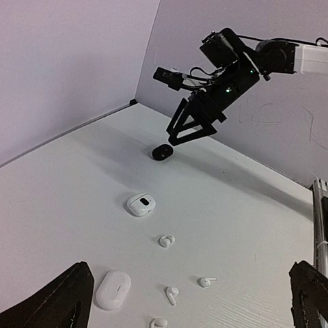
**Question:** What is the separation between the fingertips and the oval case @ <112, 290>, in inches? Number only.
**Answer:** 9.9

